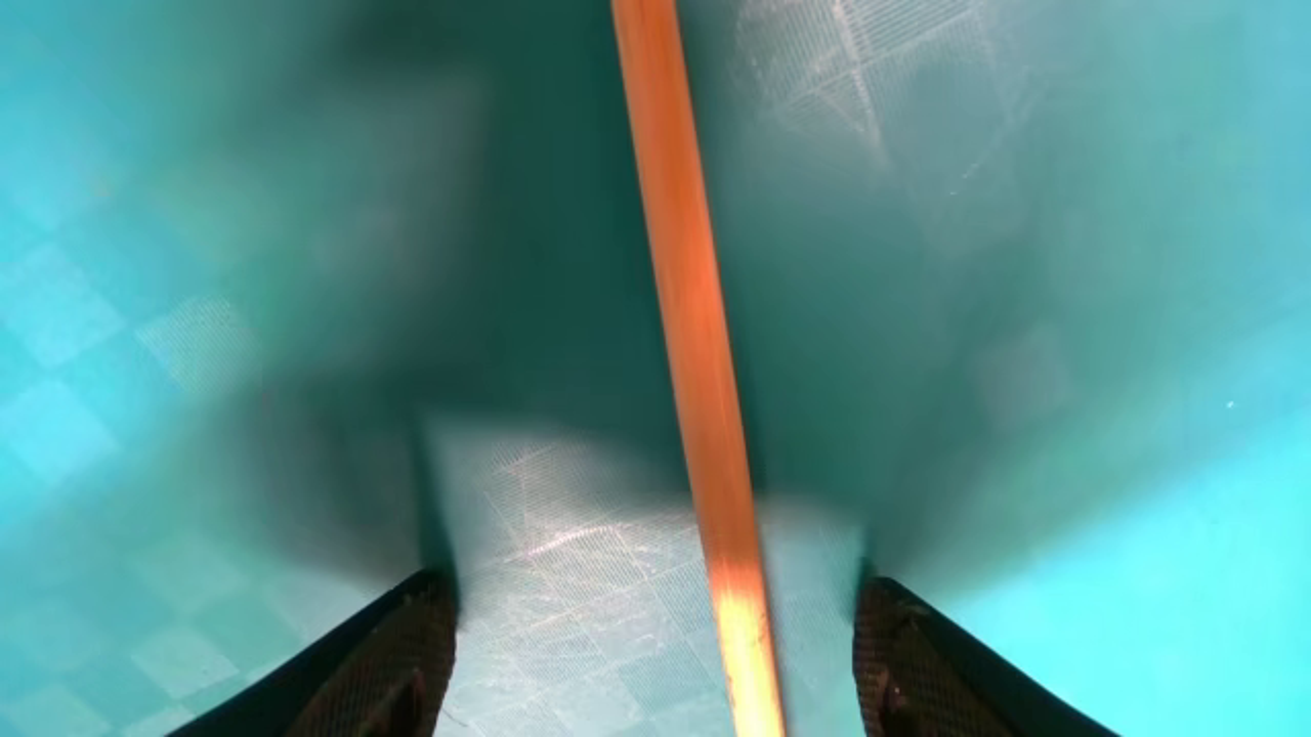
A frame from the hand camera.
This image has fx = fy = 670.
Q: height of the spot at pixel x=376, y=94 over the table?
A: approx. 0 millimeters
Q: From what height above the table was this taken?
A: approx. 79 millimeters
